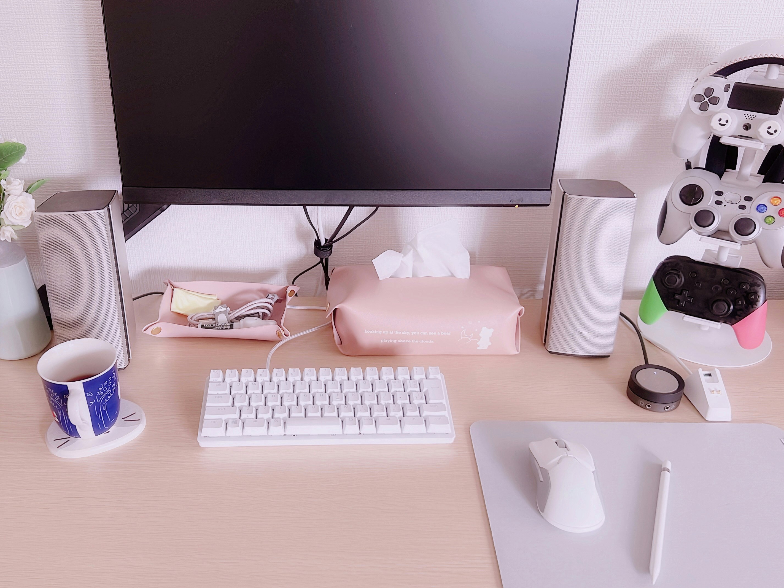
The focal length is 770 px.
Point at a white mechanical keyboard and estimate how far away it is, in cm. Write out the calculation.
Location: (325, 407)
Endpoints: (202, 409), (450, 405)
Size in the image = √((450 − 202)² + (409 − 405)²) = 248 px
Actual size ≈ 29.2 cm
Depth = focal length × actual size / size in the image = 770 × 29.2 / 248 = 90.7 cm
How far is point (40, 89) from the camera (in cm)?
109.0
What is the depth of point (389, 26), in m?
0.921
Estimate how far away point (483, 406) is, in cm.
95.3
